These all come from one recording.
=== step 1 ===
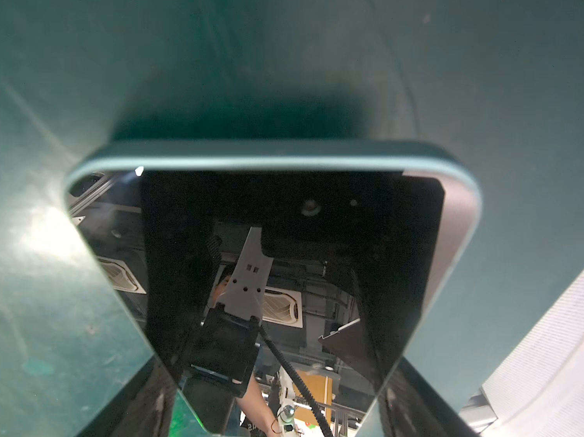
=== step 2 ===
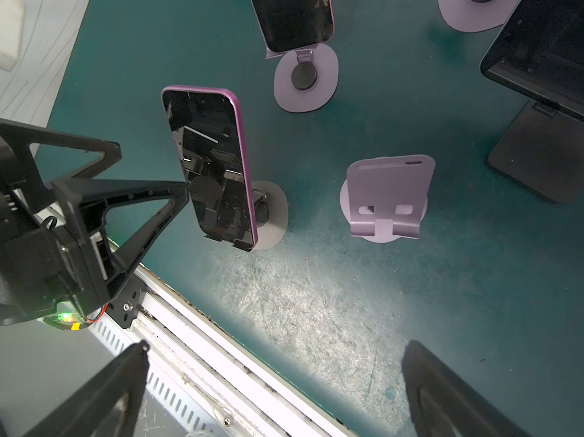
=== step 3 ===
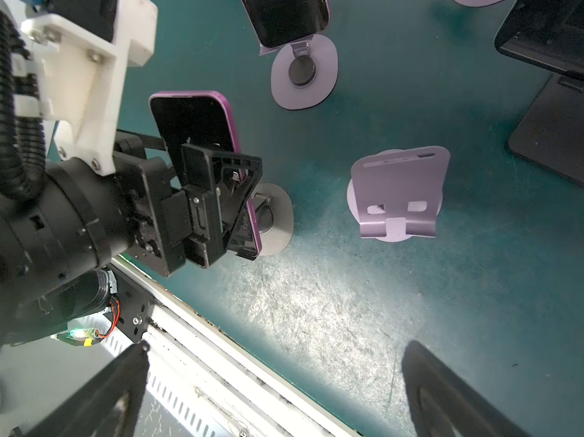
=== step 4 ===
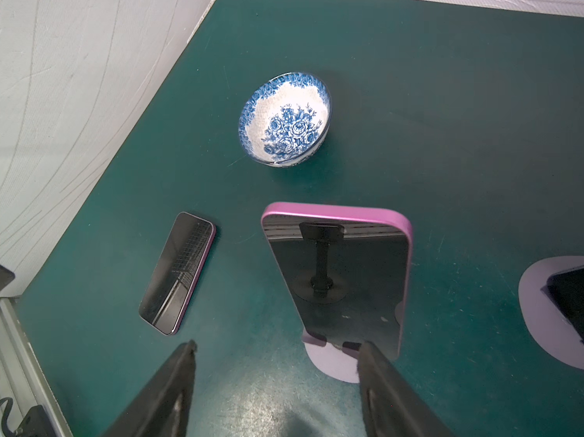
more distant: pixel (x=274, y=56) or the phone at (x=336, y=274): Pixel (x=274, y=56).
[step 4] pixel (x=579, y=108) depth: 27 cm.
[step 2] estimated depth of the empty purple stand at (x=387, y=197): 22 cm.
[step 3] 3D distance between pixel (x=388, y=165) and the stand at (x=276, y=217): 16 cm.
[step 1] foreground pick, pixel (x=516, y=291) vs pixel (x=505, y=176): Pixel (x=505, y=176).
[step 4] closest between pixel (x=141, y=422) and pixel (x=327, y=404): Pixel (x=141, y=422).
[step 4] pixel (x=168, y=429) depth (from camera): 8 cm.
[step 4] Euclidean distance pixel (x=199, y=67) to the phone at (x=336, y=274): 48 cm.
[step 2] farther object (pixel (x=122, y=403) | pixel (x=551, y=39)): Pixel (x=551, y=39).
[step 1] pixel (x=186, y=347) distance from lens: 8 cm.
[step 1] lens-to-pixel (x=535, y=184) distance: 8 cm.
